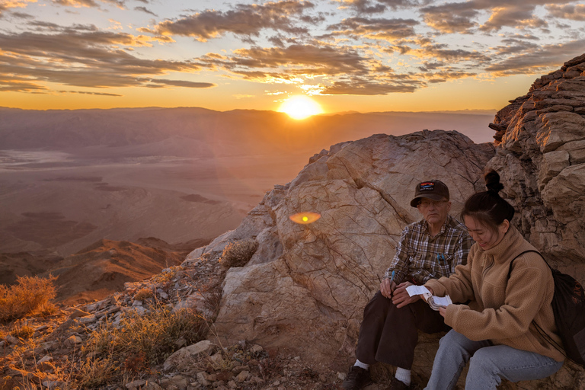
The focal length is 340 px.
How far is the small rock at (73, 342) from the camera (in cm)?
491.4
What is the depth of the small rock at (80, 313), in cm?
606.6
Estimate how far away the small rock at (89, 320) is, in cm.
576.2
